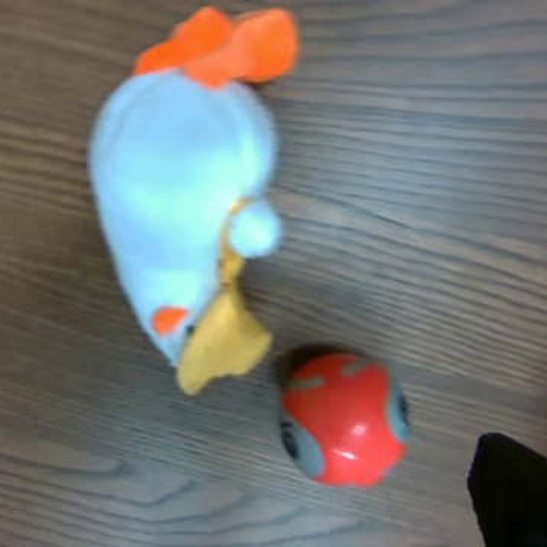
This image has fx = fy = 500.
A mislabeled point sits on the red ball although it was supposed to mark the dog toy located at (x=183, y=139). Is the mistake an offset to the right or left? right
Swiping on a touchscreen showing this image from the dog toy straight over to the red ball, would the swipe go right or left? right
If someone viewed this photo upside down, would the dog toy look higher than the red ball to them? no
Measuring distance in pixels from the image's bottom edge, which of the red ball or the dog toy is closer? the red ball
